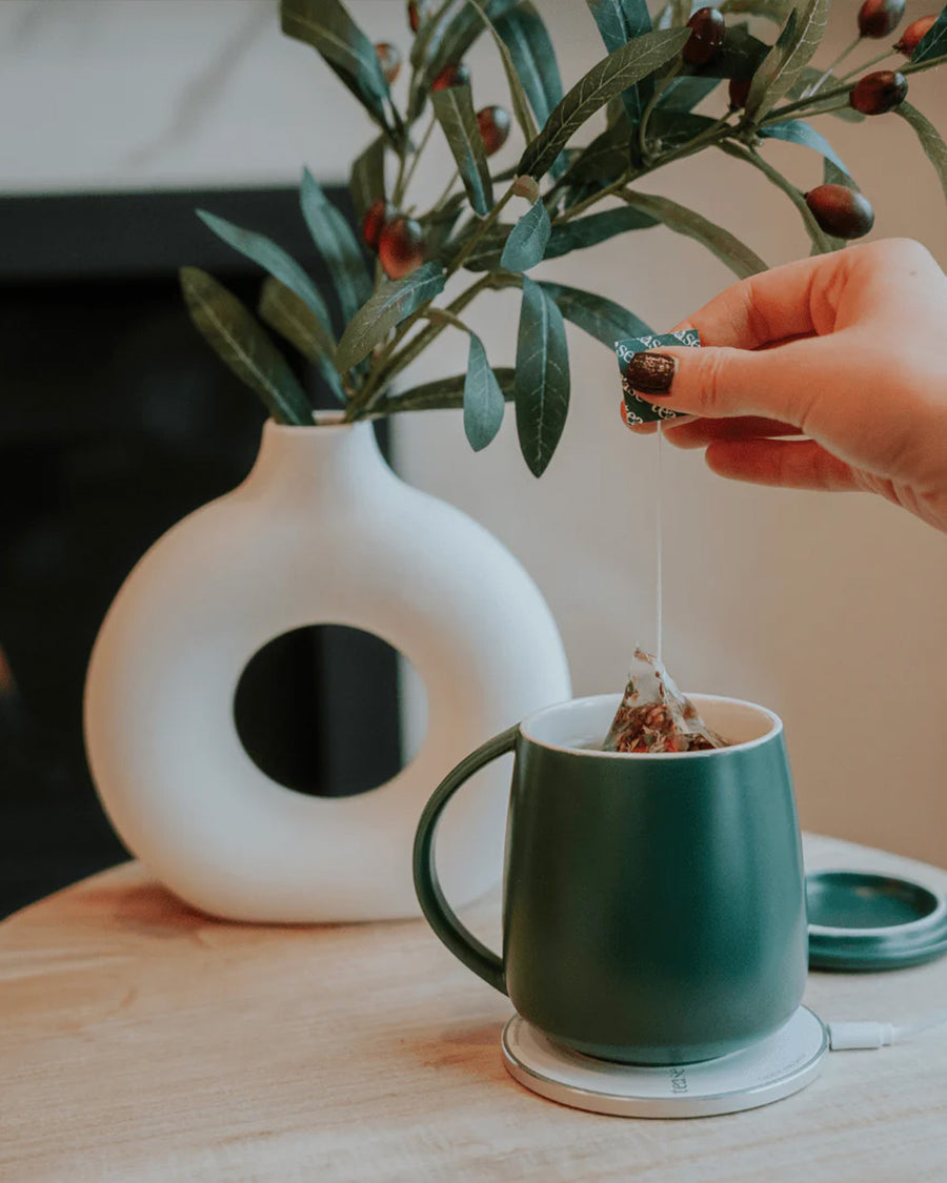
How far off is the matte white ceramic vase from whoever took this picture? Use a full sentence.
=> The estimated depth of the matte white ceramic vase from the camera is 682 millimetres.
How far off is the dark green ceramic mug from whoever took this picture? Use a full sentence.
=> The estimated depth of the dark green ceramic mug from the camera is 539 millimetres.
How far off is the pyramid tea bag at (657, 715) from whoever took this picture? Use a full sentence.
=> The estimated depth of the pyramid tea bag at (657, 715) from the camera is 574 millimetres.
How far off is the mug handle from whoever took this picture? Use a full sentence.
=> The estimated depth of the mug handle from the camera is 590 millimetres.
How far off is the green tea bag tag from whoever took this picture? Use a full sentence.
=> The estimated depth of the green tea bag tag from the camera is 592 millimetres.
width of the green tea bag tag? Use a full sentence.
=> The estimated width of the green tea bag tag is 30 millimetres.
